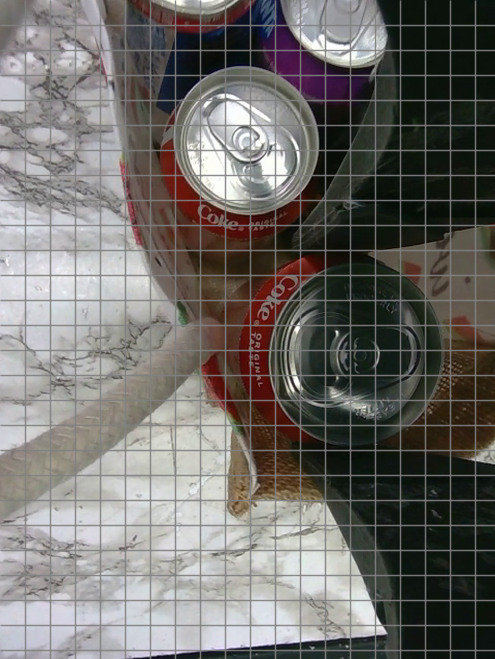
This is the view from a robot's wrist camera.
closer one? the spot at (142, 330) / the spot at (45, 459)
the spot at (45, 459)

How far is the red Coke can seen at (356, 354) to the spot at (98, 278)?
around 0.191m

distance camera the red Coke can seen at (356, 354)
around 0.115m

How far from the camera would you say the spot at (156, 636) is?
around 0.265m

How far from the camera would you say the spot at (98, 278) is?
around 0.254m

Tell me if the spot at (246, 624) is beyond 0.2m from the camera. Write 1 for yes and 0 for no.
1

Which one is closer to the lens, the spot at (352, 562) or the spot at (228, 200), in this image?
the spot at (228, 200)

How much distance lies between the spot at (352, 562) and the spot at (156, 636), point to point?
around 0.140m

